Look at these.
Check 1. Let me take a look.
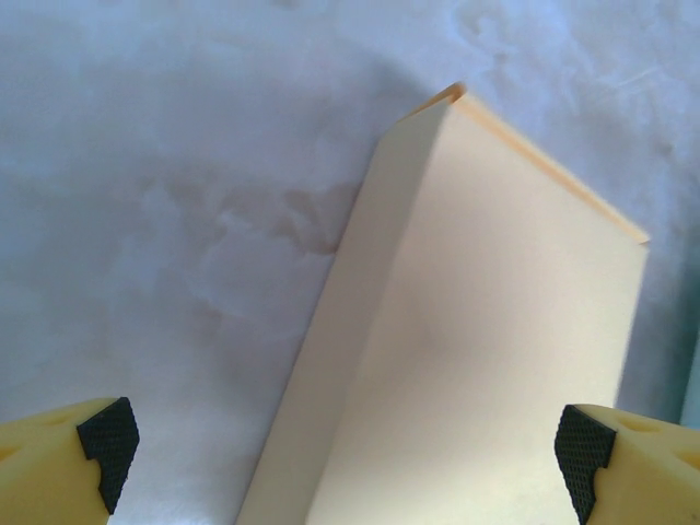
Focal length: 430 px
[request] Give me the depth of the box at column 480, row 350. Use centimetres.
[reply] 12.3 centimetres
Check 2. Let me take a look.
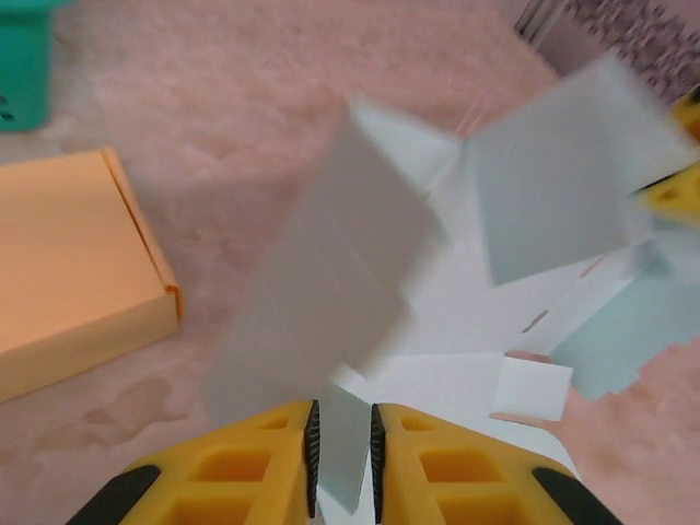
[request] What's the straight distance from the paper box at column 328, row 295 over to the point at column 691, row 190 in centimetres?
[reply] 13.8 centimetres
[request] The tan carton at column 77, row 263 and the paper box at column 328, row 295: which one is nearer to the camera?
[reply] the paper box
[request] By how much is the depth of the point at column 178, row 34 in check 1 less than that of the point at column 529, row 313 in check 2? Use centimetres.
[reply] 10.7 centimetres
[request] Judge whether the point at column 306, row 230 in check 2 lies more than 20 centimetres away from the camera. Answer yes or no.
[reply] no
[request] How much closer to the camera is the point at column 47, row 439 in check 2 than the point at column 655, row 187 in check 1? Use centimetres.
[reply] 5.2 centimetres
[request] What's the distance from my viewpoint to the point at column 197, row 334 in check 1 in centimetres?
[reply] 12.8 centimetres
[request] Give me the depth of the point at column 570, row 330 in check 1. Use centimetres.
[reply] 14.0 centimetres
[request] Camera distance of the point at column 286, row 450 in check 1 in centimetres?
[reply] 12.1 centimetres
